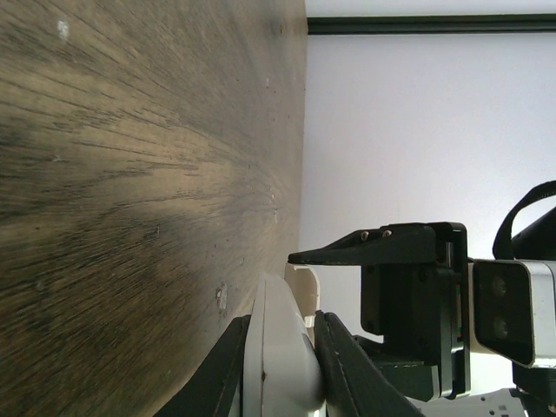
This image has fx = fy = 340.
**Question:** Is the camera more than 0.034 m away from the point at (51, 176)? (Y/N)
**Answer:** Y

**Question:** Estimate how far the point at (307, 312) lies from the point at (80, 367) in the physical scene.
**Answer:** 0.11 m

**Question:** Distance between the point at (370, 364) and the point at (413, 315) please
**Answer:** 0.16 m

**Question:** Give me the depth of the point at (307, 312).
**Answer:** 0.17 m

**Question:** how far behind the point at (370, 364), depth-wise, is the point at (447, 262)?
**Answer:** 0.14 m

